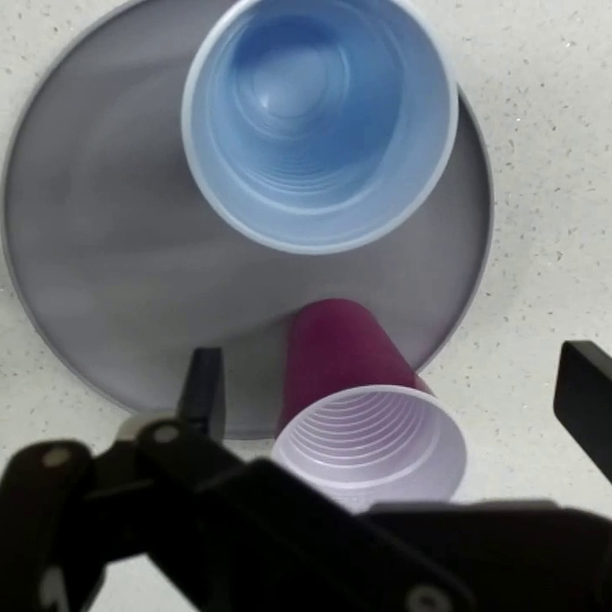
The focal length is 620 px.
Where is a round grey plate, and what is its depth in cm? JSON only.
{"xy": [145, 283], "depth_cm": 35.4}
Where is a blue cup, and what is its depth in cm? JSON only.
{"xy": [320, 100], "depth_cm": 31.3}
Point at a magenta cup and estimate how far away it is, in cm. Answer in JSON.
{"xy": [368, 439], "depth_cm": 30.3}
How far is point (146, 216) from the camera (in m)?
0.337
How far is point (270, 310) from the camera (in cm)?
36.7
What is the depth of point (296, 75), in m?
0.307
